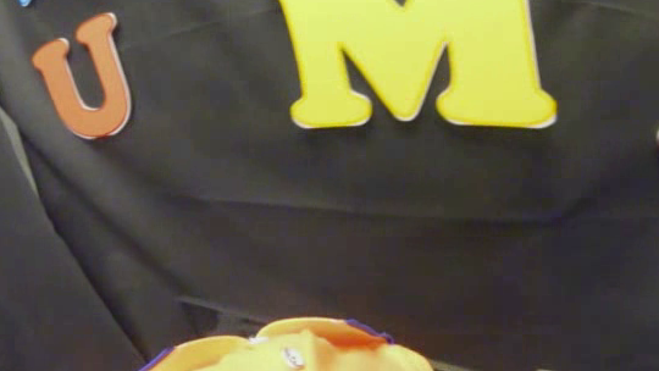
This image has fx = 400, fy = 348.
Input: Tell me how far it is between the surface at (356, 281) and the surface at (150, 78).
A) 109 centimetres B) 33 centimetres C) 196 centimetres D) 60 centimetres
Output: D
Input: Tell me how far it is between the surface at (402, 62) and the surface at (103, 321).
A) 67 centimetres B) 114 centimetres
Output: B
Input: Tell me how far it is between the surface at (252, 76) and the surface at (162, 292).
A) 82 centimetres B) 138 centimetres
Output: A
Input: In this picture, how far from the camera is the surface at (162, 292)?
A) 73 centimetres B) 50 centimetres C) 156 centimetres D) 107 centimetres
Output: D
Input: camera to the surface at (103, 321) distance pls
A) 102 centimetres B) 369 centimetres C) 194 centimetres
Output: A
